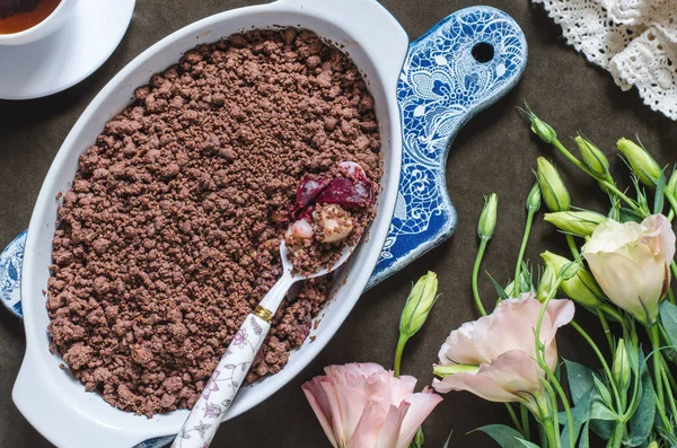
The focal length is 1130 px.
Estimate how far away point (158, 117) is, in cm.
64.0
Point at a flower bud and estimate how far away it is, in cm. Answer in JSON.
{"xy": [419, 305], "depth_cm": 68.5}
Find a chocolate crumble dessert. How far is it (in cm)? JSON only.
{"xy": [209, 214], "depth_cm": 63.6}
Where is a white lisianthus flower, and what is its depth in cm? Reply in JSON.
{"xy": [633, 263], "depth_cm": 61.7}
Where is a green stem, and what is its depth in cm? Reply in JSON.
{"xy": [658, 374], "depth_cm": 64.5}
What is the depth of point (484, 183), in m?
0.721
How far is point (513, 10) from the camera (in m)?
0.721
